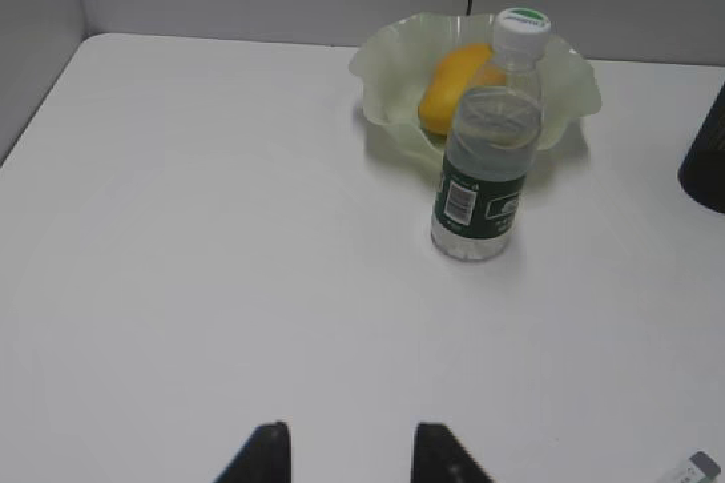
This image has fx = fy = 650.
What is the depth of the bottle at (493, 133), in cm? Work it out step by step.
Actual size ≈ 5.4 cm
Edge pixels: (453, 122), (535, 146)
Apparent size = √((535 - 453)² + (146 - 122)²) = 85 px
Distance from the camera = focal length · actual size / apparent size = 650 · 5.4 / 85 = 41.3 cm
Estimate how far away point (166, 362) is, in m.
0.420
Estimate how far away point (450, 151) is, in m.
0.437
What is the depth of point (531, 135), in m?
0.413
